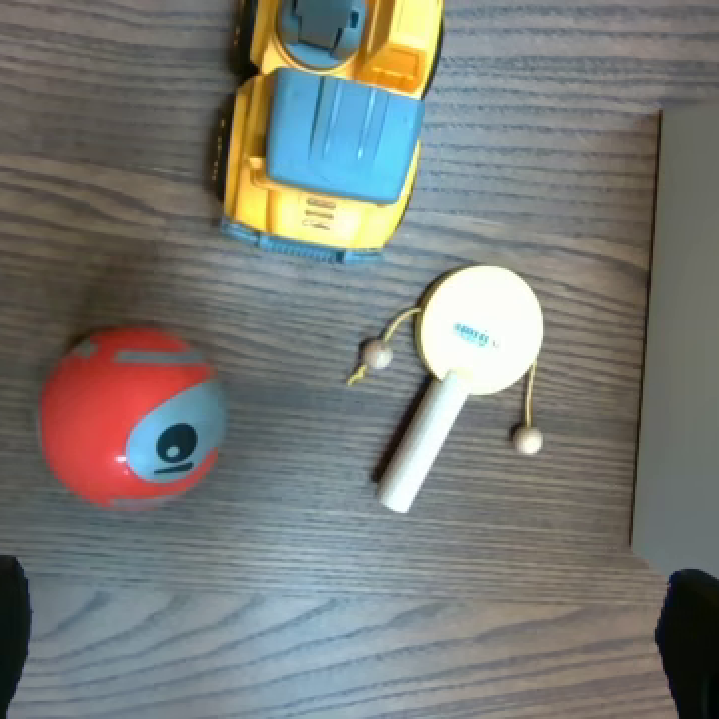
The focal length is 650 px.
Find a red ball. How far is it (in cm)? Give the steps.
Pixel: (130, 402)
Opposite edges: (40, 418), (224, 418)
Apparent size = 224 - 40 = 184 px
Actual size ~ 5.3 cm
Depth = focal length * actual size / apparent size = 650 * 5.3 / 184 = 18.7 cm
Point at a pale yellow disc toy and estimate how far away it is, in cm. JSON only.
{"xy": [480, 326], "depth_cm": 24.7}
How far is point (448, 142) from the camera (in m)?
0.24
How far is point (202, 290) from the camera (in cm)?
23.5
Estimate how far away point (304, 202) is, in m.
0.19
